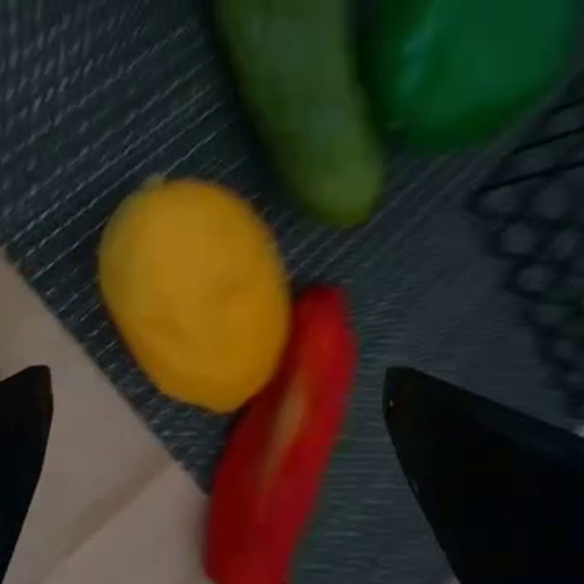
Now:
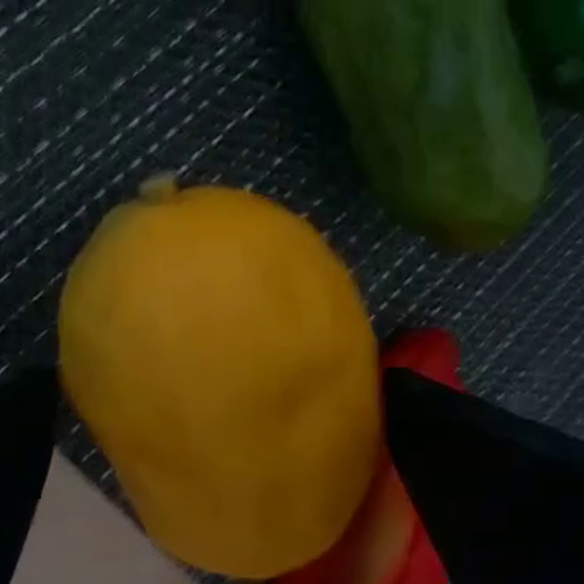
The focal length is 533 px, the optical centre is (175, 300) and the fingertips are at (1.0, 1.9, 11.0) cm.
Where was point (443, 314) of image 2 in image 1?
[340, 278]
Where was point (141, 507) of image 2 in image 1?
[144, 356]
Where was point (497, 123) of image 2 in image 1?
[350, 151]
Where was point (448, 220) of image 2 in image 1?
[324, 208]
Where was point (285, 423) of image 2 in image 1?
[223, 305]
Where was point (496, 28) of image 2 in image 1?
[351, 91]
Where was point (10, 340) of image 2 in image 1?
[56, 272]
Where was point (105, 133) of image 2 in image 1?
[120, 148]
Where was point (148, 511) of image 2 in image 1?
[148, 357]
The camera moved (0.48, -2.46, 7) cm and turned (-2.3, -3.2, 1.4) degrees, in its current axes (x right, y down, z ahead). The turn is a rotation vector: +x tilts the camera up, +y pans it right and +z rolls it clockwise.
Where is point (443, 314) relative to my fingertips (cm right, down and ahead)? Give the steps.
Match in image 1: (340, 278)
Lens distortion: small
Without the rotation = (340, 278) rotated by (2.3, 3.2, -1.4) degrees = (373, 251)
Parallax in x = 373 - 443 = -70 px
Pixels from centre = 373 - 175 = 198 px
Depth = (focal length × move right - pixels from centre × move ahead) / parallax = (533 × 0.48 - 198 × 7) / (-70) = (255.84 - 1386) / (-70) = -1130.16 / (-70) = 16.1 cm
Right of the camera = (x - centre x) × depth / focal length = (443 - 175) × 16.1 / 533 = 8.1 cm
Down from the camera = (y - centre y) × depth / focal length = (314 - 300) × 16.1 / 533 = 0.4 cm
Offset = (right, down, depth) - fingertips = (8.1, 0.4, 16.1) - (1.0, 1.9, 11.0) = (7.1, -1.5, 5.1) cm
Between the fingers? no
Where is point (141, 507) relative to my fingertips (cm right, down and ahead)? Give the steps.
Match in image 1: (144, 356)
Lens distortion: small
Without the rotation = (144, 356) rotated by (2.3, 3.2, -1.4) degrees = (175, 335)
Parallax in y = 335 - 507 = -172 px
Pixels from centre = 335 - 300 = 35 px
Depth = (focal length × move down - pixels from centre × move ahead) / parallax = (533 × (-2.46) - 35 × 7) / (-172) = (-1311.18 - 245) / (-172) = -1556.18 / (-172) = 9.0 cm
Right of the camera = (x - centre x) × depth / focal length = (141 - 175) × 9.0 / 533 = -0.6 cm
Down from the camera = (y - centre y) × depth / focal length = (507 - 300) × 9.0 / 533 = 3.5 cm
Offset = (right, down, depth) - fingertips = (-0.6, 3.5, 9.0) - (1.0, 1.9, 11.0) = (-1.6, 1.6, -2.0) cm
Between the fingers? yes
